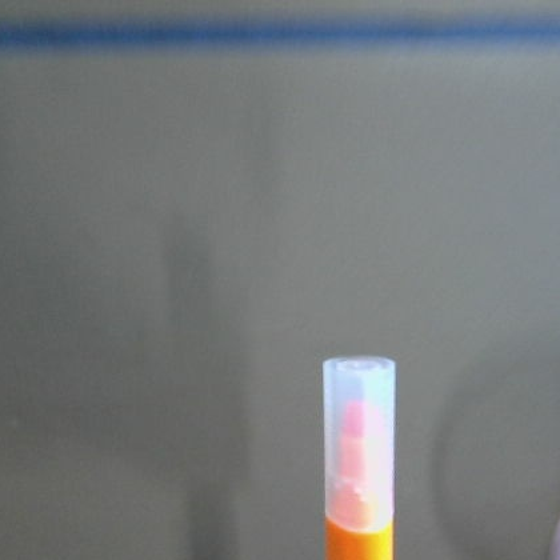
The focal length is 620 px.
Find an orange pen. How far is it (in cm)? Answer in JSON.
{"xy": [358, 383], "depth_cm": 13.5}
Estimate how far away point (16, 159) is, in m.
0.199
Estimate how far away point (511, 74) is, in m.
0.208
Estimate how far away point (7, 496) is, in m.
0.206
